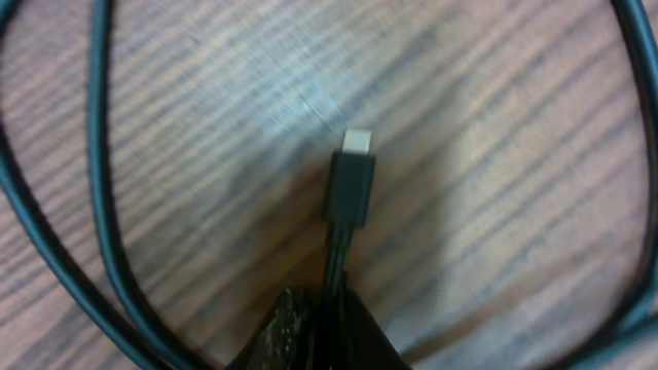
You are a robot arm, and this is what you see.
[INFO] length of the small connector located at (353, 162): 28 millimeters.
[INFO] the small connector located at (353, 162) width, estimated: 12 millimeters.
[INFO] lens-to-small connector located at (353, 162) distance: 92 millimeters.
